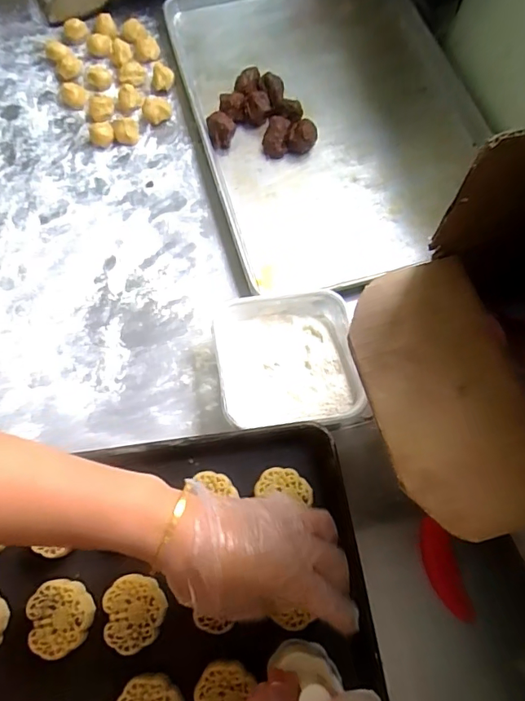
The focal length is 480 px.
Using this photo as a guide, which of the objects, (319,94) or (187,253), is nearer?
(187,253)

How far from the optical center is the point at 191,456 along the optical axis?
1.602 ft

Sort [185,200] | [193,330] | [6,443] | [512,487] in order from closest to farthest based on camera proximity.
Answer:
[512,487]
[6,443]
[193,330]
[185,200]

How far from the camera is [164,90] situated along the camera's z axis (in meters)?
0.75

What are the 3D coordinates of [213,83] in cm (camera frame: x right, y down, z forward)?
(-7.6, -41.4, 74.1)

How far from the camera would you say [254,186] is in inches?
27.23

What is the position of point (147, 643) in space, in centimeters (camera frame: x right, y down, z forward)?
(-9.9, 25.2, 41.6)

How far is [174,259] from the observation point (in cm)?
64.8

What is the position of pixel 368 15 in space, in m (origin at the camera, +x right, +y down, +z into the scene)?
(0.179, -0.563, 0.805)

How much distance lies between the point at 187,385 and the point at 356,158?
0.41 meters

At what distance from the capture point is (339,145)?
0.70 m

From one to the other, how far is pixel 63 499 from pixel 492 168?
1.045 ft

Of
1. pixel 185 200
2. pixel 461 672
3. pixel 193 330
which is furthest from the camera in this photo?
pixel 185 200

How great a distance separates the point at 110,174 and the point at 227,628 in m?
0.60

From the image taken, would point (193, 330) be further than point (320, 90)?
No

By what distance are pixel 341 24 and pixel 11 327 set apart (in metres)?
0.72

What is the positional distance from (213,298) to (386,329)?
38.9cm

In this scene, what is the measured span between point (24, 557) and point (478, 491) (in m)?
0.40

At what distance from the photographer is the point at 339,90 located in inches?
28.56

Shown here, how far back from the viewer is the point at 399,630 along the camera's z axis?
49.0 cm

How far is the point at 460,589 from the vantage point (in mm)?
484

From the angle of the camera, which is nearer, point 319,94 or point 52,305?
point 52,305

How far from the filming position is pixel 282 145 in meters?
0.70
